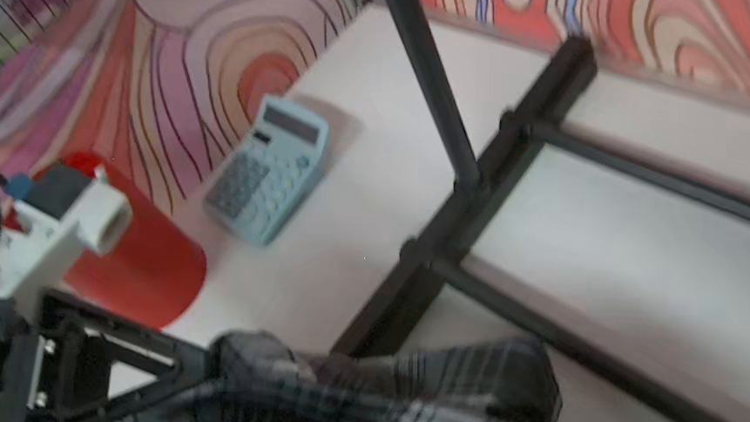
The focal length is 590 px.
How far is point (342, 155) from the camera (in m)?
0.659
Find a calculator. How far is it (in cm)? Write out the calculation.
Location: (271, 167)
Opposite edges: (232, 233), (310, 109)
Span in pixels = √((310 - 232)² + (233 - 109)²) = 146 px
Physical span ≈ 15.2 cm
Depth = focal length · physical span / span in pixels = 590 · 15.2 / 146 = 61.4 cm
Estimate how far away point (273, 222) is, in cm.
61.6
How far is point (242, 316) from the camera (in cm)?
57.6
